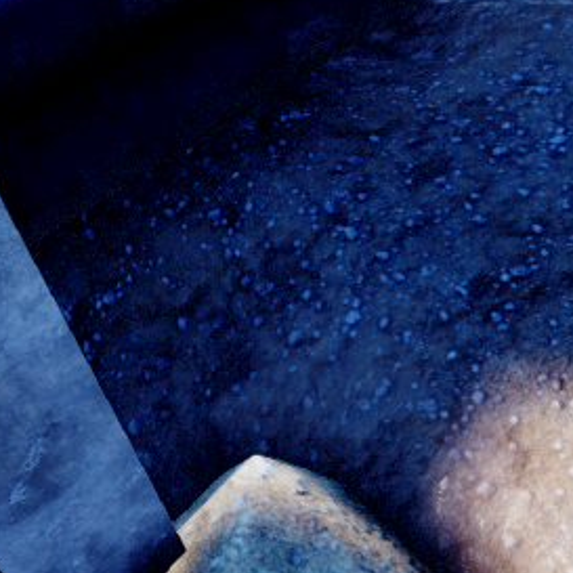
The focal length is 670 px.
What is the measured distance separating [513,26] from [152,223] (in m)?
3.52

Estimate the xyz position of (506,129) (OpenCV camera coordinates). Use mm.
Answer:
(1495, -1129, 5200)

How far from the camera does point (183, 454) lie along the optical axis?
452 centimetres

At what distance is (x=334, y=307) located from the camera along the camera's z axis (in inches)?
179

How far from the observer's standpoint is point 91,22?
12.7 feet

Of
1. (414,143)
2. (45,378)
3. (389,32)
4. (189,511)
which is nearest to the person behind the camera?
(45,378)

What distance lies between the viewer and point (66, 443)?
2.10 meters

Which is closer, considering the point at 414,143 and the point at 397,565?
the point at 397,565

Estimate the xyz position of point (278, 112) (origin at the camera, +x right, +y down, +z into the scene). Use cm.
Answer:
(-10, -135, 526)

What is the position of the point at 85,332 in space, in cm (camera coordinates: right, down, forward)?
(-152, 35, 484)

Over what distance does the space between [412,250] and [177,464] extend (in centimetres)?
209

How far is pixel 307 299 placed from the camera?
15.1 ft

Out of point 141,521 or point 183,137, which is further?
point 183,137

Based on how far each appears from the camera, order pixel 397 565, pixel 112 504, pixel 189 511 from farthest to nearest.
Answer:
pixel 189 511
pixel 397 565
pixel 112 504

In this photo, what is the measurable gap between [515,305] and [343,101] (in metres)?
2.18

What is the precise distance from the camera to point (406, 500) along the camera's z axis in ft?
12.8

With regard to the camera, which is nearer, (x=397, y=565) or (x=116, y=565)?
(x=116, y=565)

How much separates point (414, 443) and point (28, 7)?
3.36 m

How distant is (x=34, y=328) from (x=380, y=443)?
274 centimetres

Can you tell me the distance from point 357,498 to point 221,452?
953 mm

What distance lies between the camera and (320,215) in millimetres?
4822

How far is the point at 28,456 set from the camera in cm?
201

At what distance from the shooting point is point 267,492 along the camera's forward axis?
121 inches
